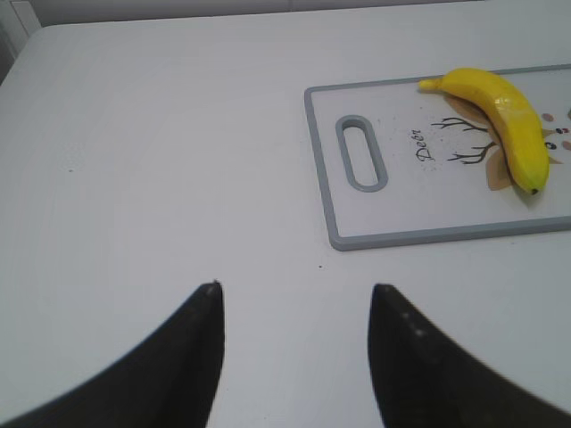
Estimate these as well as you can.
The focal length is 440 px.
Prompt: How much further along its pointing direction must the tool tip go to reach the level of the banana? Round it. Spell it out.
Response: Thirty-three centimetres.

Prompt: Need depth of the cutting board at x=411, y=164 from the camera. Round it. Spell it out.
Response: Forty-five centimetres.

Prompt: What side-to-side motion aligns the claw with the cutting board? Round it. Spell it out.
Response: Right twelve centimetres.

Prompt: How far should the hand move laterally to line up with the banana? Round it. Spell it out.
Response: Right twenty-two centimetres.

